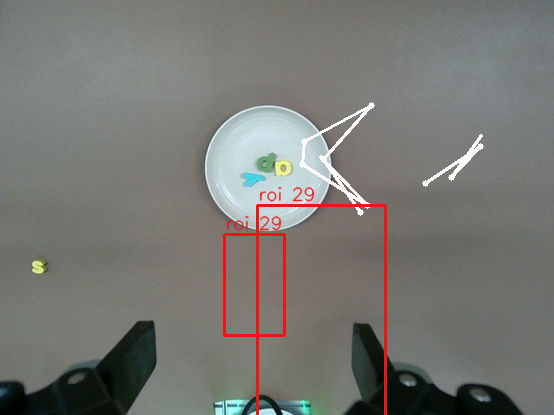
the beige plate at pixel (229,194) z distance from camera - 55.2 centimeters
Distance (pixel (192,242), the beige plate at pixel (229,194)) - 11.2 centimeters
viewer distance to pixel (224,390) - 66.7 centimeters
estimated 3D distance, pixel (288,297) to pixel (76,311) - 39.5 centimeters
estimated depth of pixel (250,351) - 64.2 centimeters
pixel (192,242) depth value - 58.4 centimeters
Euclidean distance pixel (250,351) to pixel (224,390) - 10.8 centimeters
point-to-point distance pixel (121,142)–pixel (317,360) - 53.0 centimeters
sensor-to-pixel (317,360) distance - 64.7 centimeters
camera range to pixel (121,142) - 53.9 centimeters
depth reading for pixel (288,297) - 61.1 centimeters
